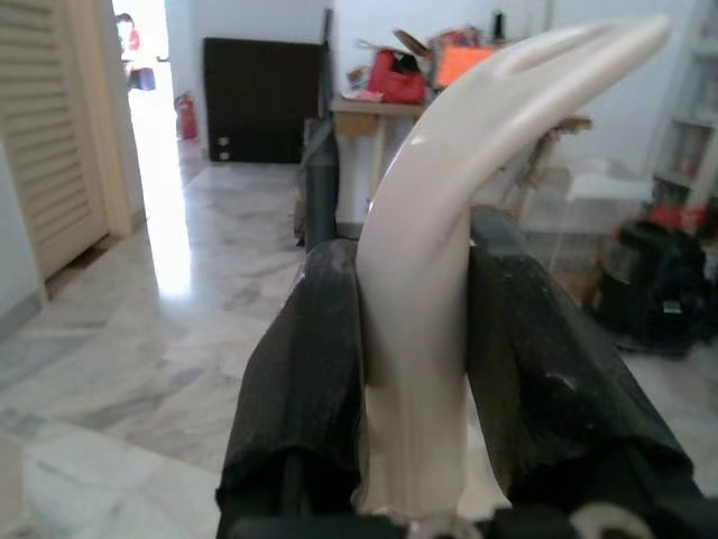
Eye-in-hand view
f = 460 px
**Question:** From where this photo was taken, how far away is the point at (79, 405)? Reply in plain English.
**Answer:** The z-distance from the camera to the point at (79, 405) is 43.8 inches.

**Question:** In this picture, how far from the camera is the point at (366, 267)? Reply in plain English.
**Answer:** The distance between the lens and the point at (366, 267) is 3.1 inches.

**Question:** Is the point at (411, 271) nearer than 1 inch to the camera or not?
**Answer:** No

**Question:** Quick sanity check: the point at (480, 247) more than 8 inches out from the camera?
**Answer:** No

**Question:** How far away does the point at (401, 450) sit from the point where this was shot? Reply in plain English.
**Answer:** The z-distance from the camera to the point at (401, 450) is 3.5 inches.

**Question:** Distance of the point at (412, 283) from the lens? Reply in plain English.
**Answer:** The range from the camera to the point at (412, 283) is 2.9 inches.

